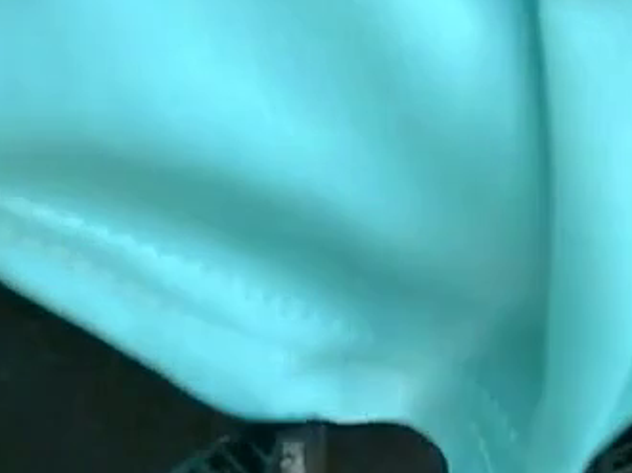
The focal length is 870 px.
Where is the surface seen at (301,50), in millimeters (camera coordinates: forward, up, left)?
(105, 22, 2)

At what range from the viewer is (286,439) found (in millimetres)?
121

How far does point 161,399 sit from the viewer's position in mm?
158

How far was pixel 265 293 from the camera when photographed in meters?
0.123

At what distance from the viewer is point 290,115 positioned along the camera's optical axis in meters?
0.108

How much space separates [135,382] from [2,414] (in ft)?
0.085

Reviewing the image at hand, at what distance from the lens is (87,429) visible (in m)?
0.161

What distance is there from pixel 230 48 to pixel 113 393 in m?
0.078

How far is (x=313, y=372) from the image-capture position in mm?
127

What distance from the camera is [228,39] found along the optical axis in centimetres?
10.6

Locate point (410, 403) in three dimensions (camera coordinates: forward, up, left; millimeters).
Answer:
(130, -25, -14)

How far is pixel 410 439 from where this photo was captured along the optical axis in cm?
15.6

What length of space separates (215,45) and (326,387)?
0.052 meters

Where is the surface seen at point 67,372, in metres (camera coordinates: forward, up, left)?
(0.158, -0.025, 0.044)

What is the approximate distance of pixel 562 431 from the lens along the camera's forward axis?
0.366 ft

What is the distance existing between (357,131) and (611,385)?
4.5 centimetres
